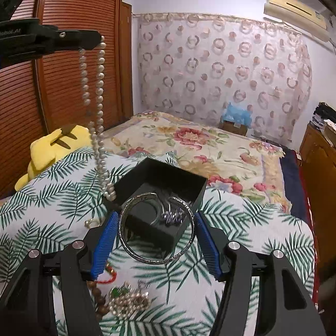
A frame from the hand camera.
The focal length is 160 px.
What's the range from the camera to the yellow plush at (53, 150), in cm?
57.3 cm
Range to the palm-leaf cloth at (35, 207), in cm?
25.4 cm
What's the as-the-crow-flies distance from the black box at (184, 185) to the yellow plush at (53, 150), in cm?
61.7 cm
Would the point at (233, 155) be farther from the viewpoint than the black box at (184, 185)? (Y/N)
Y
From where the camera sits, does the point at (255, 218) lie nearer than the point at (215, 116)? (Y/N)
Y
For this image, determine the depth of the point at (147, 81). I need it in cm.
203.3 cm
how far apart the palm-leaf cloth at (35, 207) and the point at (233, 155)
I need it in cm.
106.4 cm
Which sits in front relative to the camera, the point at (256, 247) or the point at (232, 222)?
the point at (256, 247)
